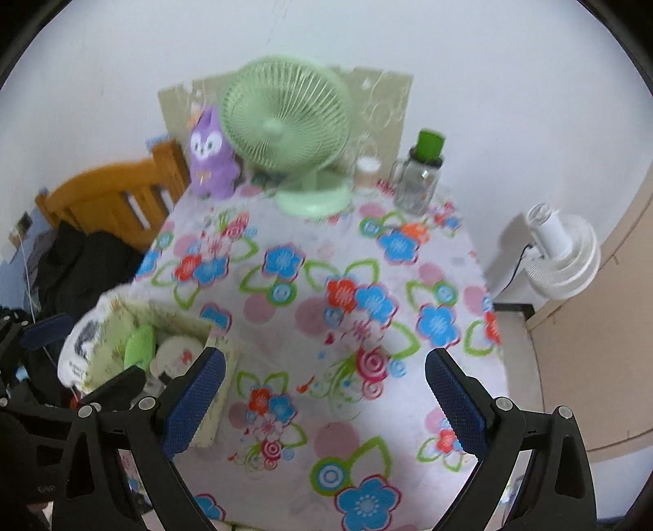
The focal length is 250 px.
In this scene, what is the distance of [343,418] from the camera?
29.9 centimetres

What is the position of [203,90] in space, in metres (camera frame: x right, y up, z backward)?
(-0.281, 0.438, -0.409)

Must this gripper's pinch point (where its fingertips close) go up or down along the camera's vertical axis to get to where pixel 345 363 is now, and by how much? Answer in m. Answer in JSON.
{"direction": "down", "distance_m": 0.082}

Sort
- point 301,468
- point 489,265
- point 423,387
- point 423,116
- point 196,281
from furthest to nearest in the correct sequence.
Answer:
1. point 489,265
2. point 423,116
3. point 196,281
4. point 423,387
5. point 301,468

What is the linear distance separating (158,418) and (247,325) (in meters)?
0.322

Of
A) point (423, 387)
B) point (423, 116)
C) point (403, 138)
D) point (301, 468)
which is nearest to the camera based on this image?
point (301, 468)

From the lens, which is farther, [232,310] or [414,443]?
[232,310]

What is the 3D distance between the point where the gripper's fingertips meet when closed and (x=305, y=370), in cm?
22.9

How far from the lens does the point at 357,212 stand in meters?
0.524

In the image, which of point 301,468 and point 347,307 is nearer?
point 301,468

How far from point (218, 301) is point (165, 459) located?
1.246ft

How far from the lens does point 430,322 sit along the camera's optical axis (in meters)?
0.379

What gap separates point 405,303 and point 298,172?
291 millimetres

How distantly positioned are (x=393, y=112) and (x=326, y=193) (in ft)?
0.816

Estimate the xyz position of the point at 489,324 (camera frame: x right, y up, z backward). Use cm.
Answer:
(29.3, -7.9, -37.4)

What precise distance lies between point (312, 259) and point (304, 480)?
35.7cm

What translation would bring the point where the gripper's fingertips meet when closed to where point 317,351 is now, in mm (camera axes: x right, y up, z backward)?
(-11, -67, -225)

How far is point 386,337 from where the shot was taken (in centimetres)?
36.6

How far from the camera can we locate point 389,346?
14.08 inches

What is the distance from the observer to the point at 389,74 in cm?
38.1

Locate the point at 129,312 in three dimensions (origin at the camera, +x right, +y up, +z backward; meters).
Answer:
(-0.304, -0.051, -0.302)

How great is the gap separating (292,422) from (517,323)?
1.454 m

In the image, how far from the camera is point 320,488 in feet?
0.792

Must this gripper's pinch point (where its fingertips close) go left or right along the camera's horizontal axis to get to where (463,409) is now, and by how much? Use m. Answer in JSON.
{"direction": "right", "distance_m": 0.049}

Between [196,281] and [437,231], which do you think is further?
[437,231]

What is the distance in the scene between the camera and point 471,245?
0.479 m

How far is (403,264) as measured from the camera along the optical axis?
0.445 metres
